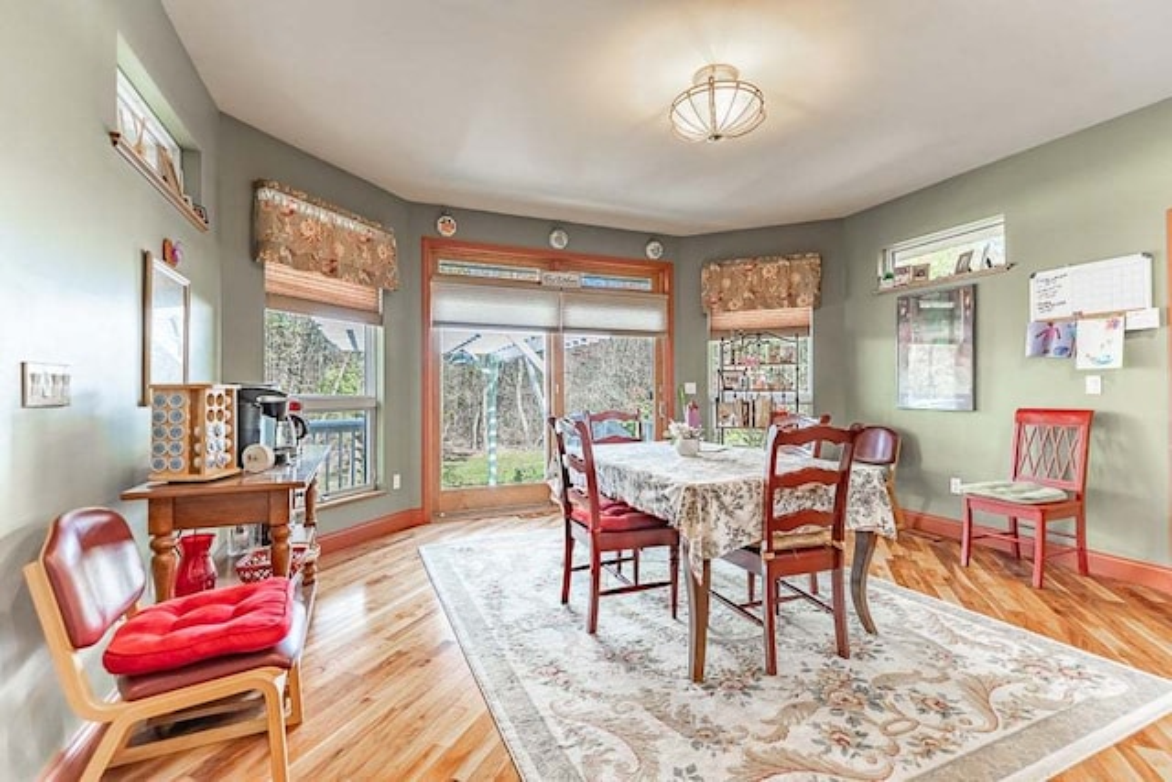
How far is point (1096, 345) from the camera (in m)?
3.338
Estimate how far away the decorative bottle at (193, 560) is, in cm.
223.2
